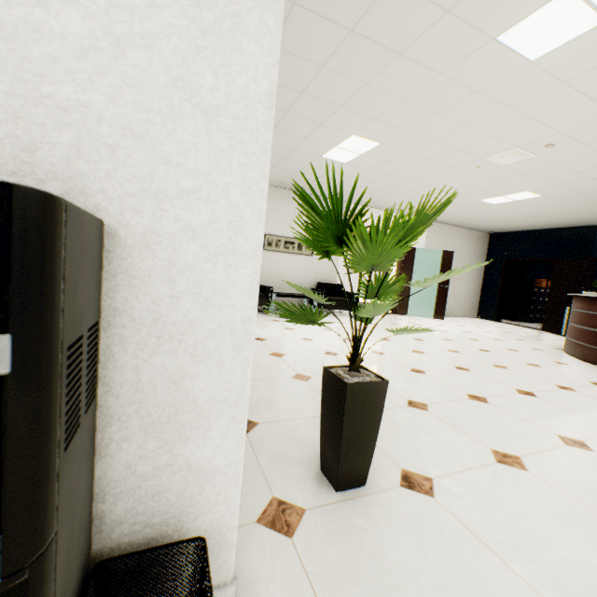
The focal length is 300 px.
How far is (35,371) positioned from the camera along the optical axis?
15.3 inches

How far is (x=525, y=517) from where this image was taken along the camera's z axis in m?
1.39

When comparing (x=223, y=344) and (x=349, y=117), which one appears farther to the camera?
(x=349, y=117)

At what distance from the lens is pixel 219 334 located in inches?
32.1

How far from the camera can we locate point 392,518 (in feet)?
4.29

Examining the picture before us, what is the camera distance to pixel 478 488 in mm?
1560

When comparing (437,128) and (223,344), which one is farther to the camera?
(437,128)

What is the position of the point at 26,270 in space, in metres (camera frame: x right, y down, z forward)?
(-0.33, -0.03, 0.37)

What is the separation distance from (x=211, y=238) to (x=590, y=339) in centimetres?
662

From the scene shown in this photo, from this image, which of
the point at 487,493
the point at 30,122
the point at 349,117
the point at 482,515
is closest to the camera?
the point at 30,122

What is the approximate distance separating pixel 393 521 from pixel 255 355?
239 cm

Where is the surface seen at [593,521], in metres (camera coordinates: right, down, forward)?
(1.39, 1.05, 1.41)

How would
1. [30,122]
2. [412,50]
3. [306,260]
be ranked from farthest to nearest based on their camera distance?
[306,260], [412,50], [30,122]

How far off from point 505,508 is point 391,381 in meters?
1.63

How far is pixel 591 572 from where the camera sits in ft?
3.75

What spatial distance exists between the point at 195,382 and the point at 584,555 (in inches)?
67.2

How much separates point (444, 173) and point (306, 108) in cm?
297

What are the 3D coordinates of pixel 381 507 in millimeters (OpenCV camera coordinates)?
(376, 953, 1358)

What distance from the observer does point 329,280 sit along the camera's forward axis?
8.20m

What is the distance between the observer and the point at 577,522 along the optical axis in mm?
1389

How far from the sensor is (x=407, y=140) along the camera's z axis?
4.20 metres

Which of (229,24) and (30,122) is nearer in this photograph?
(30,122)

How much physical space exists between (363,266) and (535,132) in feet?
13.5
